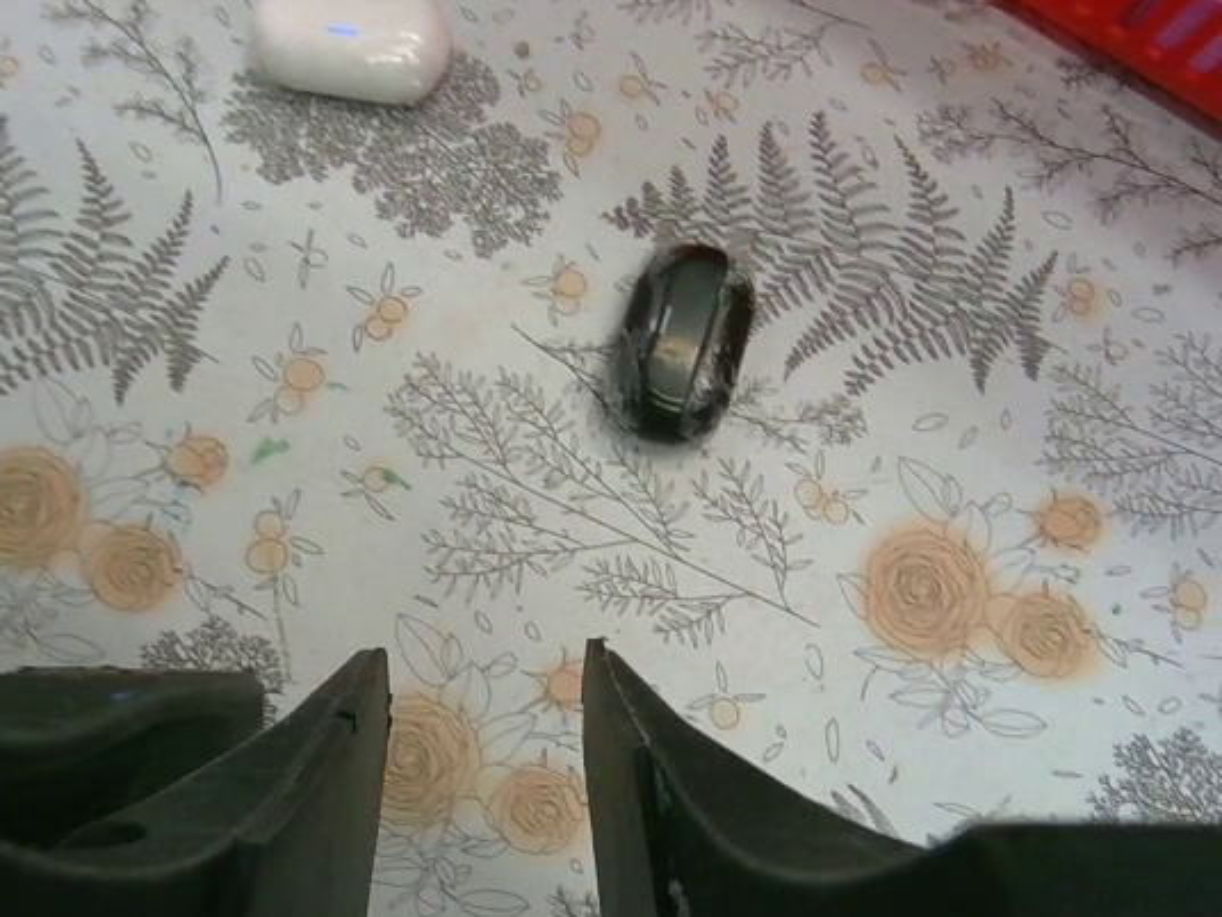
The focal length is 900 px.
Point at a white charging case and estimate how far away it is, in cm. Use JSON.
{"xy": [379, 51], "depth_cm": 29.1}
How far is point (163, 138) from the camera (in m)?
0.307
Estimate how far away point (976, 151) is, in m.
0.316
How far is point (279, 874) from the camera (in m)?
0.075
